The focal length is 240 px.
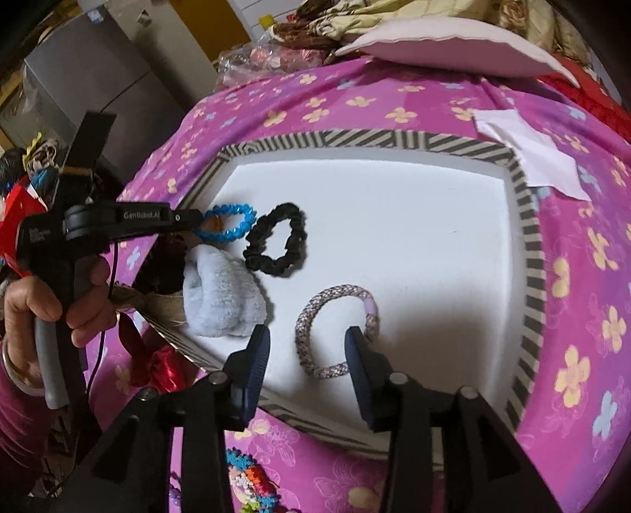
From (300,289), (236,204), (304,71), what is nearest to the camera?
(300,289)

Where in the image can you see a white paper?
(529, 154)

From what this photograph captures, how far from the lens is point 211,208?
280 millimetres

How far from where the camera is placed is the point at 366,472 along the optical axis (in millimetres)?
103

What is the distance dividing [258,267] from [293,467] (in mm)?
153

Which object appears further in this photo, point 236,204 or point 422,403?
point 236,204

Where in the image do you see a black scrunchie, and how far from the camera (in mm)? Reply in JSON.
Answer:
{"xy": [276, 241], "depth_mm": 211}

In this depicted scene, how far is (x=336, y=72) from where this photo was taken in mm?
406

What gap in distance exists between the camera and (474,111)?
192 millimetres

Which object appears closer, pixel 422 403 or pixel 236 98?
pixel 422 403

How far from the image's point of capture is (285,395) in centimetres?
14.5

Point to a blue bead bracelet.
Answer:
[241, 229]

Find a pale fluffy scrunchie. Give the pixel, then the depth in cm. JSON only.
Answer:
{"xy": [221, 296], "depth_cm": 14.5}

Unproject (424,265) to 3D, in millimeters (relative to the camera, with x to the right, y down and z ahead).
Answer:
(83, -3, 151)

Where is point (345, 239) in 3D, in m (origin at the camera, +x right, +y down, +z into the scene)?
(0.032, -0.023, 0.185)

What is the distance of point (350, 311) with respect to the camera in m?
0.16

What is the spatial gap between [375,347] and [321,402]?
48mm

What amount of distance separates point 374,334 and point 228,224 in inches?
7.34

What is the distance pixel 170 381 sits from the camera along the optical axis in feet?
0.55

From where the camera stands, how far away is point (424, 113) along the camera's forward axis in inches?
9.32

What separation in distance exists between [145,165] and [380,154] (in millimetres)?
734

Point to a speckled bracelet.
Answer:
(335, 328)
